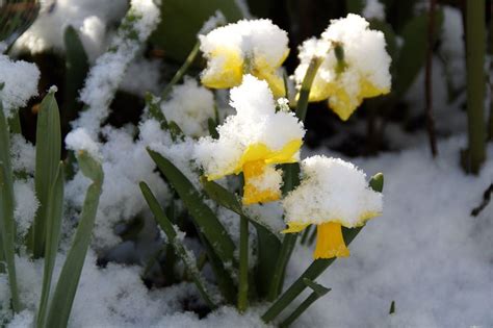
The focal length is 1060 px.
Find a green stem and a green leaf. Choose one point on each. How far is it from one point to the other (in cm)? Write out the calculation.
Green stem: pixel (243, 265), depth: about 63.7 cm
Green leaf: pixel (46, 166), depth: about 60.4 cm
Offset in the image plane: about 12.7 cm
Depth offset = 63.7 - 60.4 = 3.3 cm
Distance = sqrt(offset in the image plane^2 + depth offset^2) = sqrt(12.7^2 + 3.3^2) = 13.1 cm
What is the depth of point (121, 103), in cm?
82.8
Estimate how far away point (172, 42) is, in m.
0.80
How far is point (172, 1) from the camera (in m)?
0.77
